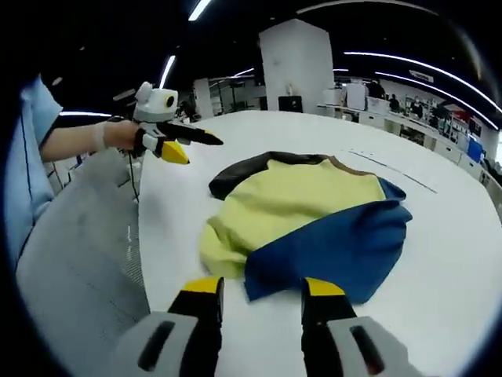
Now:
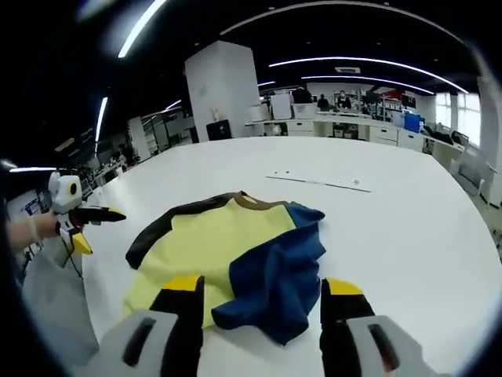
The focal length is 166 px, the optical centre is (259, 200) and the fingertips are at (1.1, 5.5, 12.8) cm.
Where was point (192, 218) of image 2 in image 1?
[287, 166]
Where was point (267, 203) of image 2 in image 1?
[358, 171]
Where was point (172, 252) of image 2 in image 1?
[269, 187]
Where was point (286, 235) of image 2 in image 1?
[378, 202]
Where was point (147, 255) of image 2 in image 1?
[239, 185]
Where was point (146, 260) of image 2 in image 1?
[239, 189]
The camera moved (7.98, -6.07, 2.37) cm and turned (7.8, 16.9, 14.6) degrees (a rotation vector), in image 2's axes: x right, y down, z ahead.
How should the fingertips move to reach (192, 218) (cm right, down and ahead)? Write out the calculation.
Match in image 1: (287, 166)
Lens distortion: too large to triangulate
Depth by eye ≈ 31.8 cm
Right of the camera ≈ -13.6 cm
Down from the camera ≈ 3.7 cm
Offset = (right, down, depth) - fingertips = (-13.6, 3.7, 31.8) - (1.1, 5.5, 12.8) = (-14.7, -1.8, 19.0) cm
Would closing now pinch that exact spot? no
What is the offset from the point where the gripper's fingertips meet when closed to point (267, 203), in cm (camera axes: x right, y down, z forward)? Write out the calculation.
Match in image 1: (358, 171)
Lens distortion: too large to triangulate
Depth by eye ≈ 32.2 cm
Right of the camera = (x - centre x) × depth / focal length = (267 - 259) × 32.2 / 166 = 1.6 cm
Down from the camera = (y - centre y) × depth / focal length = (203 - 200) × 32.2 / 166 = 0.6 cm
Offset = (right, down, depth) - fingertips = (1.6, 0.6, 32.2) - (1.1, 5.5, 12.8) = (0.5, -4.9, 19.4) cm
Would closing now pinch that exact spot? no
